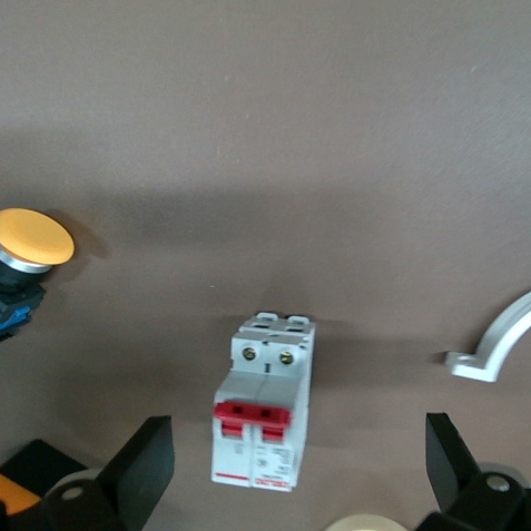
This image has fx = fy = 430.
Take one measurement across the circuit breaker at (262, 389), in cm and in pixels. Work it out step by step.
True size ≈ 8.7 cm
Edges: (254, 486), (269, 313)
Apparent size = √((269 − 254)² + (486 − 313)²) = 174 px
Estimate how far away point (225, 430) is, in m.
0.185
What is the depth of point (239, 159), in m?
0.228
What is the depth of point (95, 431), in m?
0.268
